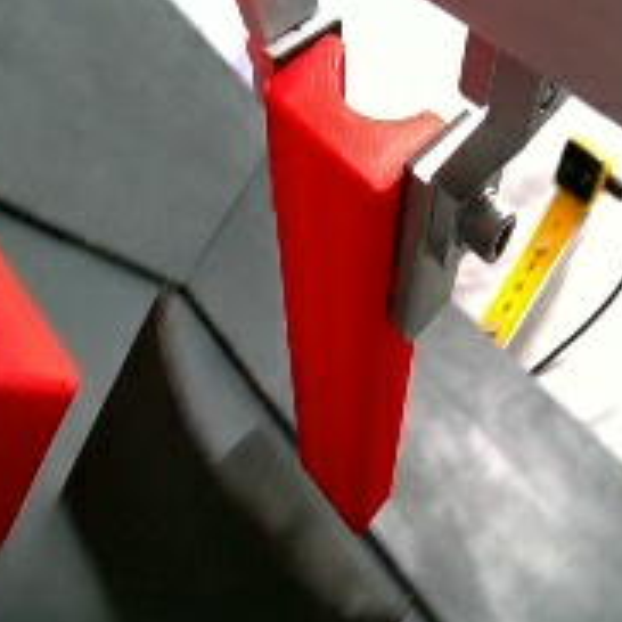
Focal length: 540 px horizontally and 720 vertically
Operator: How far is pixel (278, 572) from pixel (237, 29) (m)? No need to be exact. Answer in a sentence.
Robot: The distance separating pixel (278, 572) and pixel (237, 29) is roughly 0.78 metres.
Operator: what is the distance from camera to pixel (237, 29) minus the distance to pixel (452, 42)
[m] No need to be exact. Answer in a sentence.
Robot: With pixel (452, 42) set to zero depth, pixel (237, 29) sits at 0.16 metres.
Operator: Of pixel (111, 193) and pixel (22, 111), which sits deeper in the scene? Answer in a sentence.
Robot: Looking at pixel (111, 193) and pixel (22, 111), the one further back is pixel (111, 193).
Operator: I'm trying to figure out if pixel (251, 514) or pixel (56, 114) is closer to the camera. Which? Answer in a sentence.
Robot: Comparing pixel (251, 514) and pixel (56, 114), the smaller distance from the camera belongs to pixel (251, 514).
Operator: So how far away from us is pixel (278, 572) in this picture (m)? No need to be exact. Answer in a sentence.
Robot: The distance from the camera to pixel (278, 572) is 0.15 metres.
